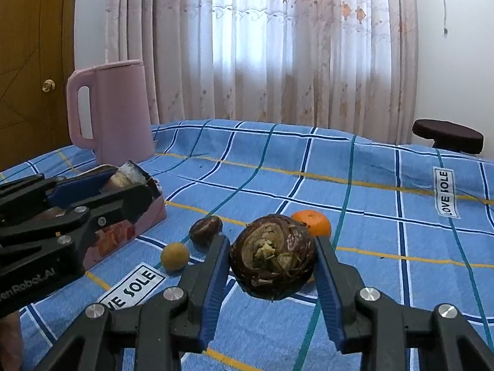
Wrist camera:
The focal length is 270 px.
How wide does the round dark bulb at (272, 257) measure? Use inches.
roughly 1.4 inches

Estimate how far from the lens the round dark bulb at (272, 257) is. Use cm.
roughly 9.9 centimeters

